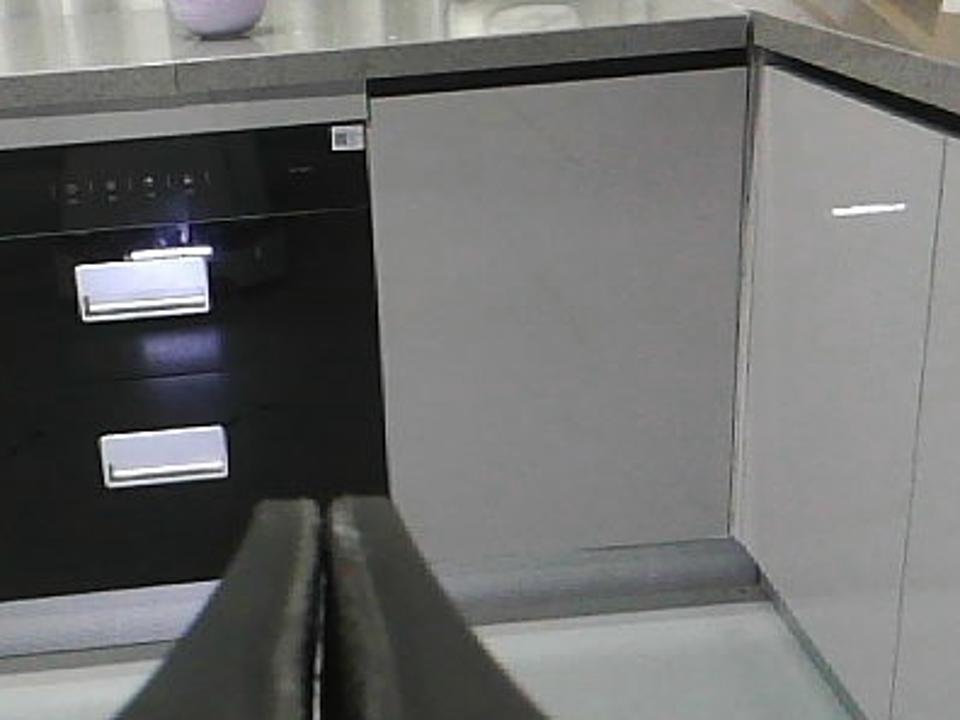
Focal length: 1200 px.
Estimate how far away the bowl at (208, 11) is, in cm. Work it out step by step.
True span ~ 11.5 cm
Edges: (174, 14), (263, 8)
Span in the image = sqrt((263 - 174)**2 + (14 - 8)**2) = 89 px
Distance = focal length * true span / span in the image = 1200 * 11.5 / 89 = 155.1 cm
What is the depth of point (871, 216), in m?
1.212
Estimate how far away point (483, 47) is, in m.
1.432
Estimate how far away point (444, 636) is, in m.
0.091
